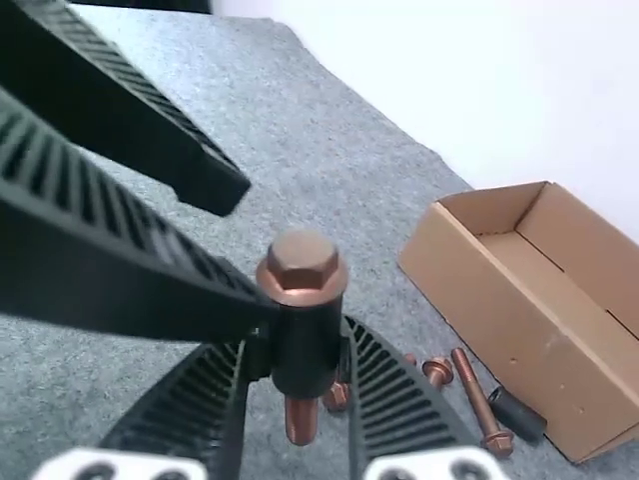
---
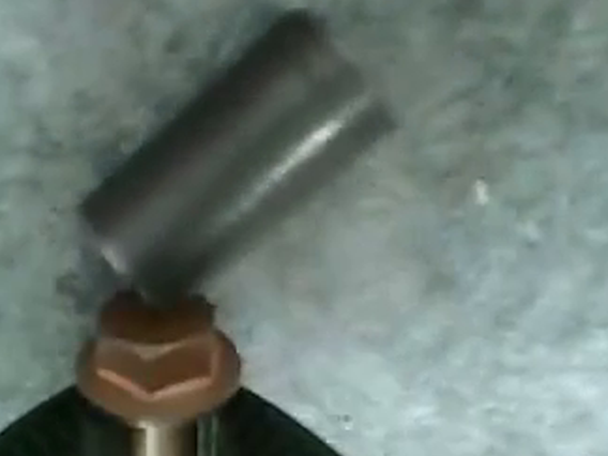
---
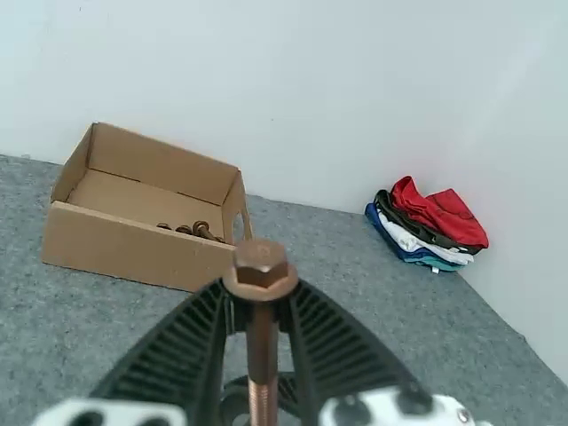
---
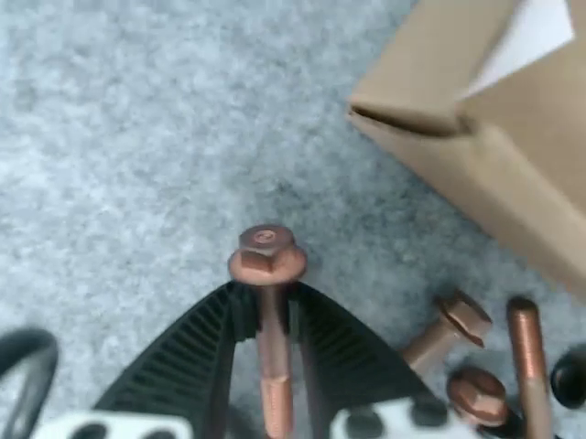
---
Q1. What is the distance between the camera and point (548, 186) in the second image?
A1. Approximately 125 mm.

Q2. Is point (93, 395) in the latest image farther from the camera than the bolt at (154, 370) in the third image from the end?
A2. Yes.

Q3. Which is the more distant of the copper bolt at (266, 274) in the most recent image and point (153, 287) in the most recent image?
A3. Point (153, 287) in the most recent image.

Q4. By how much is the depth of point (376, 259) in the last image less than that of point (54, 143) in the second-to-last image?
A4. 345 mm.

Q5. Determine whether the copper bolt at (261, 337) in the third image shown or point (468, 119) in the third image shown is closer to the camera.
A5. The copper bolt at (261, 337) in the third image shown.

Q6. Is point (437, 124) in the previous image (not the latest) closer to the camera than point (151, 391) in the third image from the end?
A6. No.

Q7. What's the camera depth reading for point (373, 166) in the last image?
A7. Approximately 122 mm.

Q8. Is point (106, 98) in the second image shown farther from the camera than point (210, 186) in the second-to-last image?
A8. No.

